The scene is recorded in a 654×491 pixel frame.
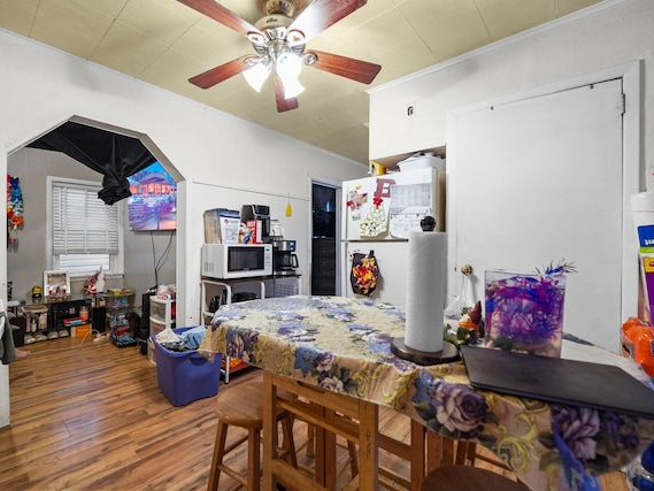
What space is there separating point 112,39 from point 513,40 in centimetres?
272

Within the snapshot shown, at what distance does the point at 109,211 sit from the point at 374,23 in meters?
4.56

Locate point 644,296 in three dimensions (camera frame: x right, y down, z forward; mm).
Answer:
(1608, 258, 1625)

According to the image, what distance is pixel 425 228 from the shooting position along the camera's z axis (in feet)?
2.56

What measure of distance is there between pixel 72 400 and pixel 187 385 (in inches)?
36.3

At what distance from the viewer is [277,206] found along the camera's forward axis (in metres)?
3.79

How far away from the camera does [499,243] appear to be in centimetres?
207

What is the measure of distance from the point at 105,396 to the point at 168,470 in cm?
119

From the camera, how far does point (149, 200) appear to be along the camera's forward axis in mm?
4110

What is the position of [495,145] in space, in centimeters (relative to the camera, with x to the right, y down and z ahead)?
(113, -68, 210)

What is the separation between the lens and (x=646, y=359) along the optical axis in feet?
4.01

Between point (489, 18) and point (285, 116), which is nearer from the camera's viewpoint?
point (489, 18)

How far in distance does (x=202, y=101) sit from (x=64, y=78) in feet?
3.51

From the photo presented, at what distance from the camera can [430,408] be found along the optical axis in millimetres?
640

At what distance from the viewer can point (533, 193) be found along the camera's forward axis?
6.44ft

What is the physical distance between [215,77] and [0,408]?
8.46ft

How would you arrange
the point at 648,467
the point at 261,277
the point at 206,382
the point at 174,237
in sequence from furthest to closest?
the point at 174,237 > the point at 261,277 > the point at 206,382 > the point at 648,467

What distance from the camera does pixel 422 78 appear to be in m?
2.45

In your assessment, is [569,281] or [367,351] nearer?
[367,351]

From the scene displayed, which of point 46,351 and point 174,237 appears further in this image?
point 174,237

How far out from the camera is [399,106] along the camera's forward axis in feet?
8.47

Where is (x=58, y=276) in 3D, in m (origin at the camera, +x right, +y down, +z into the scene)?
(-3.63, 0.42, 3.86)

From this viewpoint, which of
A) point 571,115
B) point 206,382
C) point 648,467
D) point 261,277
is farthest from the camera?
point 261,277
